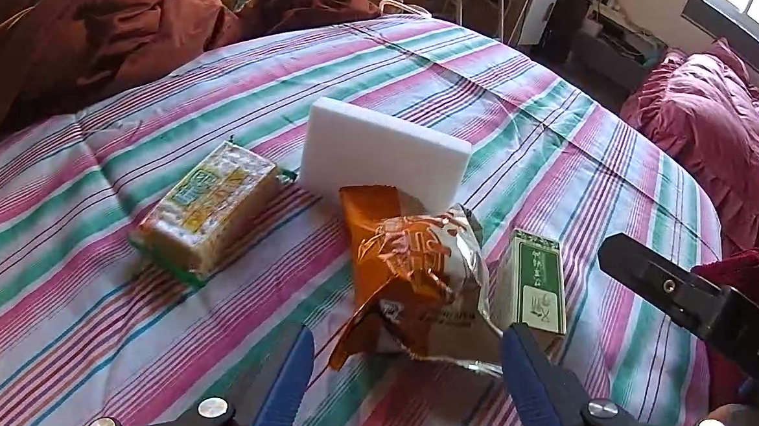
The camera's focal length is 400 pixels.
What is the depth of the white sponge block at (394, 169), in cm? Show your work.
Actual size ~ 9.4 cm
Opposite edges: (305, 143), (458, 188)
Size in pixels = sqrt((458 - 305)**2 + (188 - 143)**2) = 159 px
Distance = focal length * actual size / size in pixels = 400 * 9.4 / 159 = 23.6 cm
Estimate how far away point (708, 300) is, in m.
0.095
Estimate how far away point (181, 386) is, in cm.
14.6
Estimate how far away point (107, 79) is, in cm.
24.9
